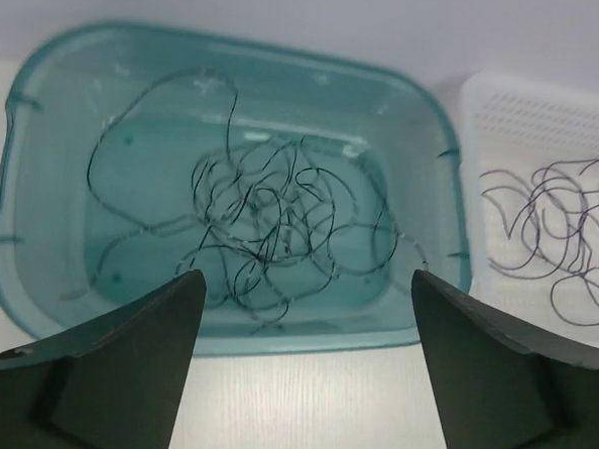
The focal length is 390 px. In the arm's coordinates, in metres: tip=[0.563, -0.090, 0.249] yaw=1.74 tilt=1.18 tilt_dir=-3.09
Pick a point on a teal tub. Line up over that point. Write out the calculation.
Teal tub: pixel (237, 45)
Where the gripper would land: (228, 323)
Offset right in the picture ≈ -0.014 m, ignoring height (the point only appears right of the landing spot because of the viewpoint)
Offset up in the picture ≈ 0.226 m
Picture right, in the arm's axes = (cos(yaw), sin(yaw)) = (cos(1.74), sin(1.74)) = (-0.168, 0.986)
Picture up, in the arm's axes = (-sin(yaw), cos(yaw)) = (-0.986, -0.168)
Move = offset right · picture right + offset up · picture up = -0.014 · (-0.168, 0.986) + 0.226 · (-0.986, -0.168) = (-0.220, -0.052) m
Target = tip + move = (0.563, -0.090) + (-0.220, -0.052) = (0.343, -0.142) m
Distance to move = √((-0.220)² + (-0.052)²) = 0.226 m
Lined up to begin with (within 0.02 m)? 0.226 ≥ 0.02, so no
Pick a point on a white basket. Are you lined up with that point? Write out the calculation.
White basket: pixel (530, 87)
Where the gripper would land: (228, 323)
Offset right in the picture ≈ 0.273 m
Offset up in the picture ≈ 0.227 m
Picture right, in the arm's axes = (cos(yaw), sin(yaw)) = (cos(1.74), sin(1.74)) = (-0.168, 0.986)
Picture up, in the arm's axes = (-sin(yaw), cos(yaw)) = (-0.986, -0.168)
Move = offset right · picture right + offset up · picture up = 0.273 · (-0.168, 0.986) + 0.227 · (-0.986, -0.168) = (-0.270, 0.231) m
Target = tip + move = (0.563, -0.090) + (-0.270, 0.231) = (0.293, 0.141) m
Distance to move = √((-0.270)² + 0.231²) = 0.355 m
Lined up (within 0.02 m)? 0.355 ≥ 0.02, so no
